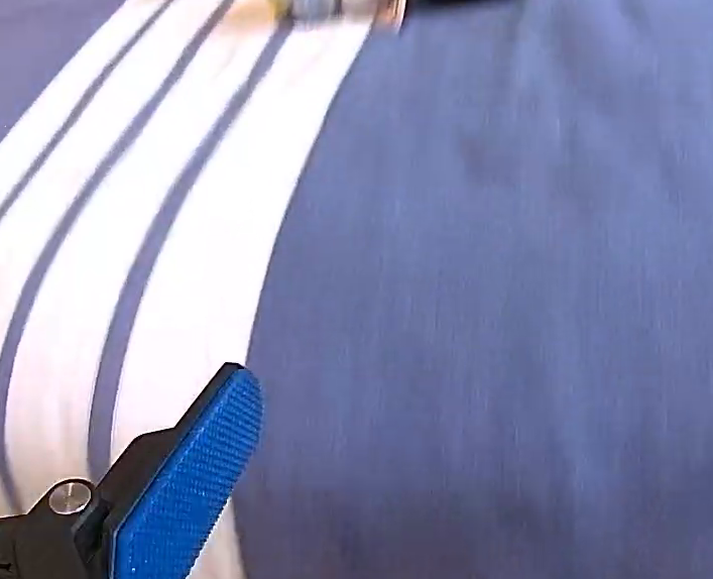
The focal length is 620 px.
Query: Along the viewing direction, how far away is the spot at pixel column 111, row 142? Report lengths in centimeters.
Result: approximately 26.2 cm
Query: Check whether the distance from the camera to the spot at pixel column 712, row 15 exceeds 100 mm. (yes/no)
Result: yes
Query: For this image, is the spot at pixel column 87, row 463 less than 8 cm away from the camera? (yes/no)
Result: no
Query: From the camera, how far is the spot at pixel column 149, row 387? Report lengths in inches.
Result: approximately 7.0 in
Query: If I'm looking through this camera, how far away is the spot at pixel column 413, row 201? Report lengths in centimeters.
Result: approximately 19.1 cm
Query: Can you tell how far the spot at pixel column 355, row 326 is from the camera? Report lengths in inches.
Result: approximately 6.7 in
